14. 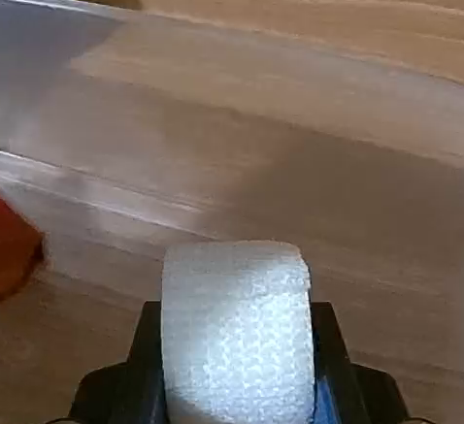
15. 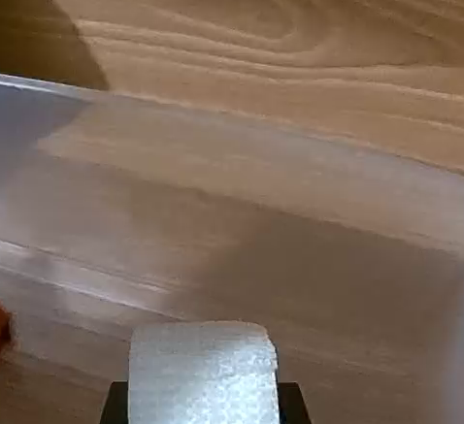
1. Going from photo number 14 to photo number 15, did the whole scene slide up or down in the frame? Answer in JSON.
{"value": "down"}
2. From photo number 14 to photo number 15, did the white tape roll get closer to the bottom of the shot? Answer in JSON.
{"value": "yes"}
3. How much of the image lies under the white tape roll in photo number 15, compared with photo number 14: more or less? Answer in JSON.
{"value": "less"}
